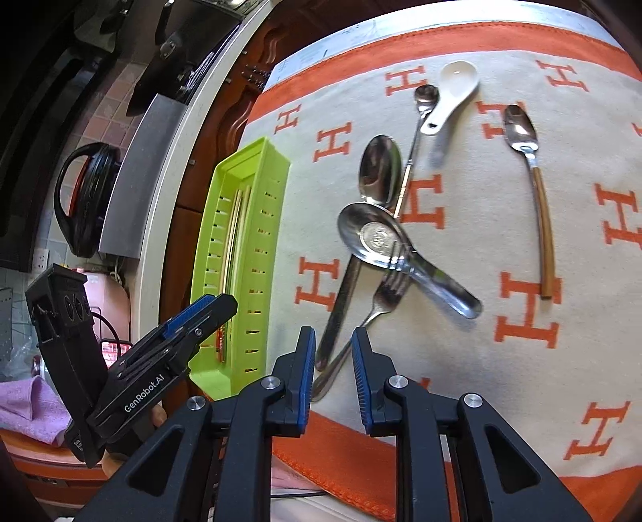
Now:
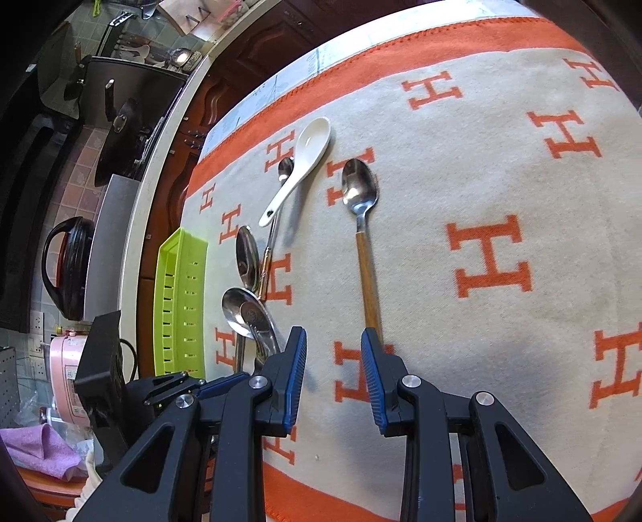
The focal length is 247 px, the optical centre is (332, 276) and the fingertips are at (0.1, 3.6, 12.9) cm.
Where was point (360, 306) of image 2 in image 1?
[531, 237]
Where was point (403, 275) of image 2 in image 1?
[567, 215]
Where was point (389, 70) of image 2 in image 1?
[520, 45]
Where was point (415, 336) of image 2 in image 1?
[577, 271]
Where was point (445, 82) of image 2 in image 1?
[573, 74]
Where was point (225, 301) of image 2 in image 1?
[343, 218]
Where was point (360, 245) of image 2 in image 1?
[538, 178]
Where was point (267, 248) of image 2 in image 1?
[407, 164]
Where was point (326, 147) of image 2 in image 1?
[476, 86]
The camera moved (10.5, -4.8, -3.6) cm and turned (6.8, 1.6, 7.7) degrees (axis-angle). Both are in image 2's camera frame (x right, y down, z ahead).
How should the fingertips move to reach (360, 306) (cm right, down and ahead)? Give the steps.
Same point in image 1: (531, 237)
Lens distortion: too large to triangulate
Estimated depth ≈ 16.5 cm
Right of the camera = (x − centre x) × depth / focal length = (360 − 332) × 16.5 / 247 = 1.9 cm
Down from the camera = (y − centre y) × depth / focal length = (306 − 276) × 16.5 / 247 = 2.0 cm
From the fingertips = (right, down, depth) − fingertips = (1.9, 2.0, 16.5) − (0.1, 3.6, 12.9) = (1.8, -1.6, 3.6) cm
If I closed now, would that point be between the fingertips? no
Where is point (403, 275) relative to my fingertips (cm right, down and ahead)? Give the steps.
Same point in image 1: (567, 215)
Lens distortion: too large to triangulate
Estimated depth ≈ 15.0 cm
Right of the camera = (x − centre x) × depth / focal length = (403 − 332) × 15.0 / 247 = 4.3 cm
Down from the camera = (y − centre y) × depth / focal length = (275 − 276) × 15.0 / 247 = -0.1 cm
From the fingertips = (right, down, depth) − fingertips = (4.3, -0.1, 15.0) − (0.1, 3.6, 12.9) = (4.2, -3.7, 2.1) cm
If I closed now, would that point be between the fingertips? no
